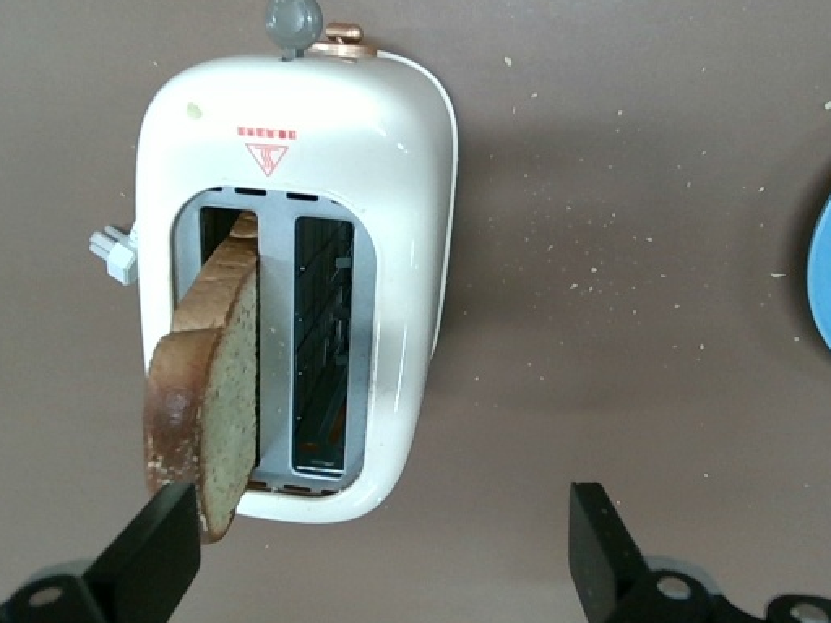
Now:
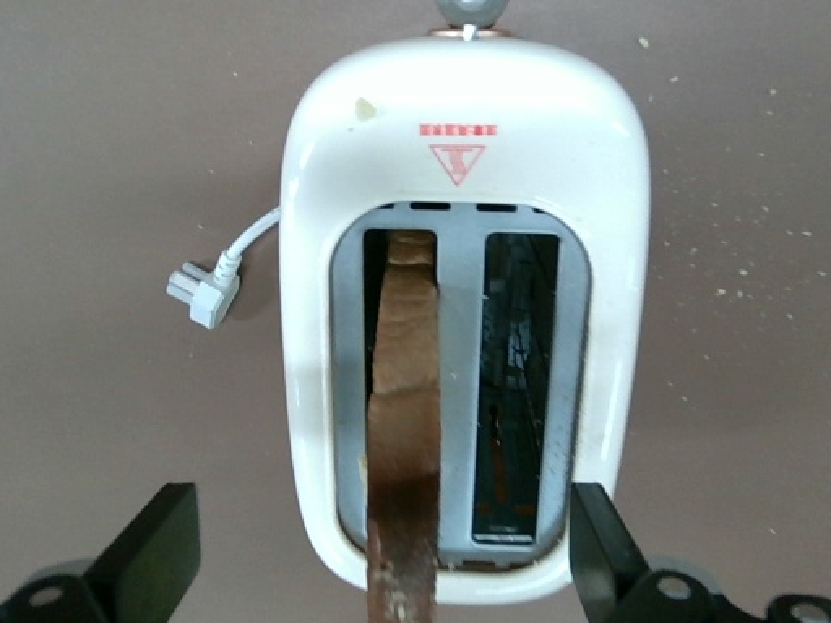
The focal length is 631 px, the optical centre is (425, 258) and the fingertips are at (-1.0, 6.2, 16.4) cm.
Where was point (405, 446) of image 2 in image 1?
[176, 370]
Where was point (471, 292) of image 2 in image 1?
[284, 263]
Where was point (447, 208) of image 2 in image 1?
[263, 194]
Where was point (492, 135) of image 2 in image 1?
[293, 139]
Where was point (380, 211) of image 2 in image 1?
[211, 193]
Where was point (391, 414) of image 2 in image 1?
[172, 346]
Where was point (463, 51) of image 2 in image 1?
[277, 70]
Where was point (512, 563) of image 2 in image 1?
[324, 490]
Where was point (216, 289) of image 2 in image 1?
[129, 250]
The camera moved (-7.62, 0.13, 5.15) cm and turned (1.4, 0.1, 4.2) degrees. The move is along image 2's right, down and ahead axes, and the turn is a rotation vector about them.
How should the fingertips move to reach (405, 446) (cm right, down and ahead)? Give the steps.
In image 1: (176, 370)
Lens distortion: small
Corrected for the turn = (176, 370) rotated by (-1.4, -0.1, -4.2) degrees = (183, 404)
Disparity in x = 183 - 405 = -222 px
Pixels from centre = 183 - 425 = -242 px
Depth = (focal length * move right - pixels from centre * move ahead) / disparity = (631 * (-7.62) - (-242) * 5.15) / (-222) = (-4808.22 - (-1246.3)) / (-222) = -3561.92 / (-222) = 16.0 cm
Right of the camera = (x - centre x) * depth / focal length = (405 - 425) * 16.0 / 631 = -0.5 cm
Down from the camera = (y - centre y) * depth / focal length = (446 - 258) * 16.0 / 631 = 4.8 cm
From the fingertips = (right, down, depth) - fingertips = (-0.5, 4.8, 16.0) - (-1.0, 6.2, 16.4) = (0.5, -1.4, -0.4) cm
Between the fingers? maybe
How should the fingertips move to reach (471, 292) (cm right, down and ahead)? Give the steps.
In image 1: (284, 263)
Lens distortion: small
Corrected for the turn = (284, 263) rotated by (-1.4, -0.1, -4.2) degrees = (284, 289)
Disparity in x = 284 - 471 = -187 px
Pixels from centre = 284 - 425 = -141 px
Depth = (focal length * move right - pixels from centre * move ahead) / disparity = (631 * (-7.62) - (-141) * 5.15) / (-187) = (-4808.22 - (-726.15)) / (-187) = -4082.07 / (-187) = 21.8 cm
Right of the camera = (x - centre x) * depth / focal length = (471 - 425) * 21.8 / 631 = 1.6 cm
Down from the camera = (y - centre y) * depth / focal length = (292 - 258) * 21.8 / 631 = 1.2 cm
From the fingertips = (right, down, depth) - fingertips = (1.6, 1.2, 21.8) - (-1.0, 6.2, 16.4) = (2.6, -5.0, 5.4) cm
Between the fingers? no
